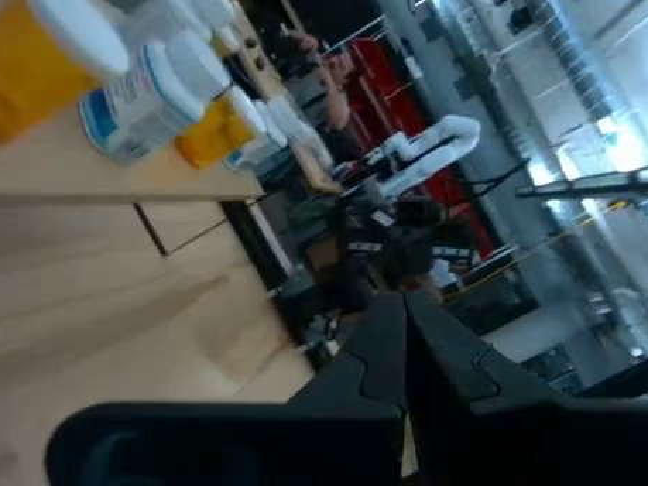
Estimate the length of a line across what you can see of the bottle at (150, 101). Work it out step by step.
Real size: about 8.9 cm
Edges: (98, 149), (210, 48)
Size in the image = sqrt((210 - 98)^2 + (149 - 48)^2) = 151 px
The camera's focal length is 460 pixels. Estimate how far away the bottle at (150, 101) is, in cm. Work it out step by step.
Depth = focal length * real size / size in the image = 460 * 8.9 / 151 = 27.1 cm
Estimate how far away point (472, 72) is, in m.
4.468
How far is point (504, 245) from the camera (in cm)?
477.3
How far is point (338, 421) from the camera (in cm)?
3.4
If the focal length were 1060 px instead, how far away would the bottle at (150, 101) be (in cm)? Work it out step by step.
Depth = focal length * real size / size in the image = 1060 * 8.9 / 151 = 62.5 cm
